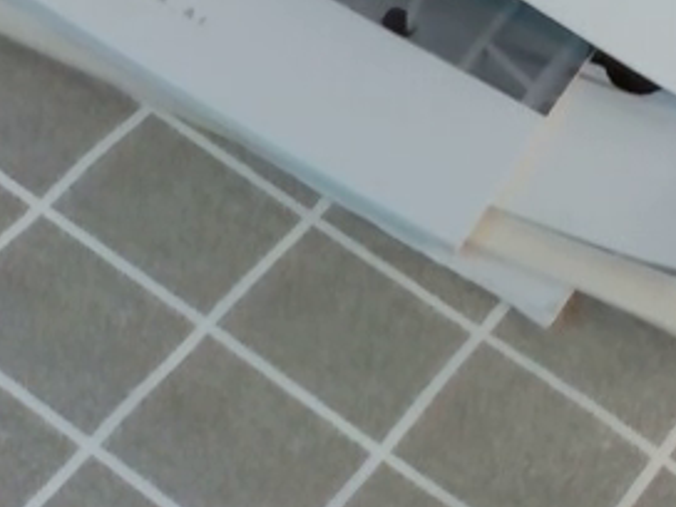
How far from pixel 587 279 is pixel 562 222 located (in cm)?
1.5

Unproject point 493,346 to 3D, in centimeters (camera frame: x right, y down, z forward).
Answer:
(3.5, 2.1, 33.9)

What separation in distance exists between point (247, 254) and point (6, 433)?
0.069m

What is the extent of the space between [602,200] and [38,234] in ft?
0.424

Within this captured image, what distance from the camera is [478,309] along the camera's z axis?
0.344 metres

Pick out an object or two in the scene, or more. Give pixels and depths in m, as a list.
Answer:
- photo-printed sheet [485,26]: 0.376 m

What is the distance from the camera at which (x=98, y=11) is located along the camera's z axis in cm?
36.0

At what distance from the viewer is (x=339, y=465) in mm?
318

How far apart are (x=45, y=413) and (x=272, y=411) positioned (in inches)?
1.89

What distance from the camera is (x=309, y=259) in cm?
34.5

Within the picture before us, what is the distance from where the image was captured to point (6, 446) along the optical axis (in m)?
0.310

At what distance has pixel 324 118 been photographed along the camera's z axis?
355mm

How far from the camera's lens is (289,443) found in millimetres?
319

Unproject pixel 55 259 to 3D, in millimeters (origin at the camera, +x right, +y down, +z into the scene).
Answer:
(-63, 1, 336)

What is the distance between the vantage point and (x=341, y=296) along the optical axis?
13.42 inches
